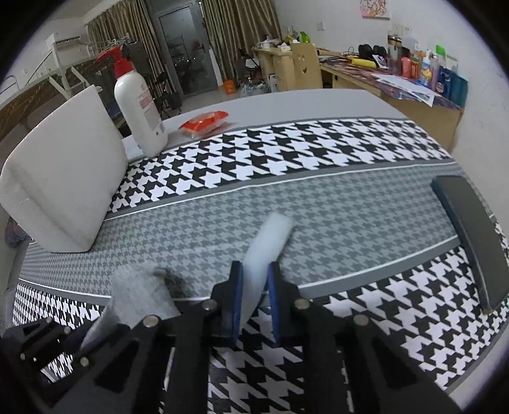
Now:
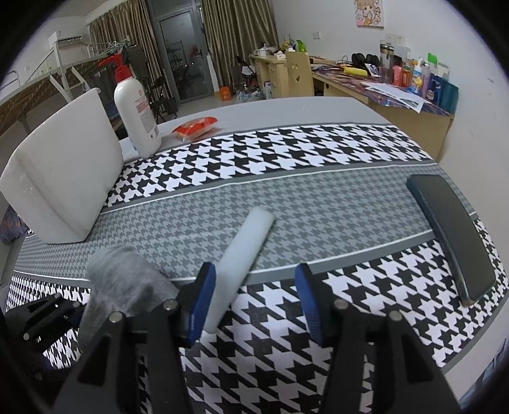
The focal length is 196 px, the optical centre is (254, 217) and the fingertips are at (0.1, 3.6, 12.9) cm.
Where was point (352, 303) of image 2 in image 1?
[386, 318]
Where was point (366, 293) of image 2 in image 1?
[399, 307]
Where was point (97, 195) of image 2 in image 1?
[100, 200]
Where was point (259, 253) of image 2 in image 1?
[289, 268]
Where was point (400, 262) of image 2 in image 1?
[430, 272]
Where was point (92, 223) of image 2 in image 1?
[96, 231]
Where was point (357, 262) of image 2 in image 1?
[390, 274]
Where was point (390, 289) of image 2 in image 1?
[421, 301]
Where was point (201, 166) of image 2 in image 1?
[214, 165]
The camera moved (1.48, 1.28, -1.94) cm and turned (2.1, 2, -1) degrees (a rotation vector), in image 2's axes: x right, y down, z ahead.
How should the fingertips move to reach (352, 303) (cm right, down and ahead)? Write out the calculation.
Same point in image 1: (386, 318)
Lens distortion: too large to triangulate
Depth by eye ≈ 11.6 cm
Right of the camera ≈ 7.0 cm
Down from the camera ≈ 6.1 cm
From the fingertips = (right, down, depth) − fingertips = (7.0, 6.1, 11.6) − (0.1, 3.6, 12.9) = (6.9, 2.5, -1.3) cm
Between the fingers? no
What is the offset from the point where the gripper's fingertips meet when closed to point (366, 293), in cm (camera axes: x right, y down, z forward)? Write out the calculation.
Same point in image 1: (399, 307)
Lens distortion: too large to triangulate
Depth by eye ≈ 11.8 cm
Right of the camera ≈ 8.2 cm
Down from the camera ≈ 5.5 cm
From the fingertips = (right, down, depth) − fingertips = (8.2, 5.5, 11.8) − (0.1, 3.6, 12.9) = (8.1, 1.9, -1.1) cm
Between the fingers? no
